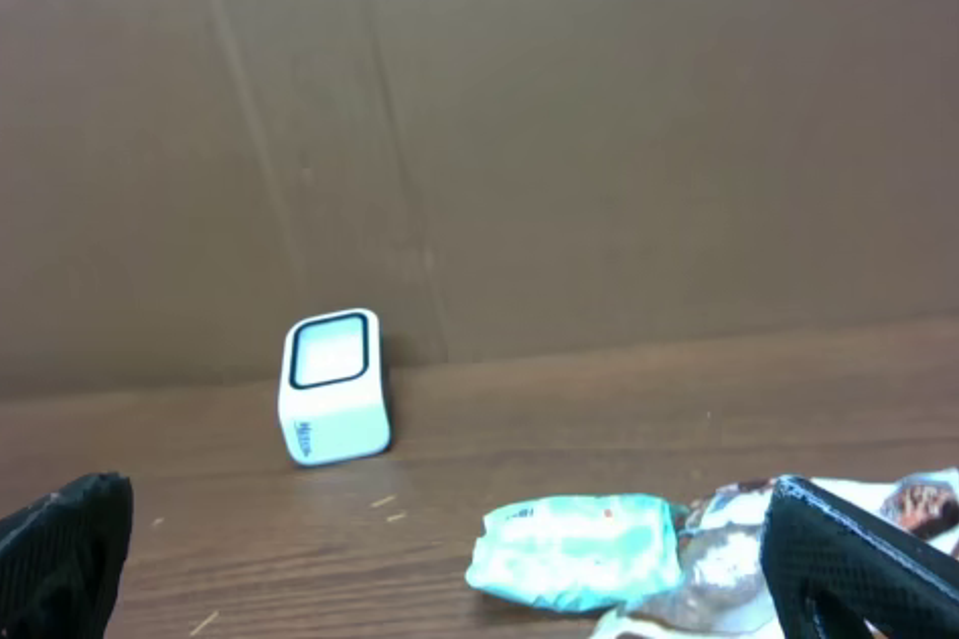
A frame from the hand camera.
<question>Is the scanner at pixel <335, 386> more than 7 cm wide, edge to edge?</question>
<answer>yes</answer>
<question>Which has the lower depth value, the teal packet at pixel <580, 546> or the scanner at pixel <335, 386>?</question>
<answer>the teal packet</answer>
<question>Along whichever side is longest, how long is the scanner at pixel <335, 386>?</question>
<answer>139 mm</answer>
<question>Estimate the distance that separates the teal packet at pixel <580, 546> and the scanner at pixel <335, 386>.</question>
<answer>253 mm</answer>
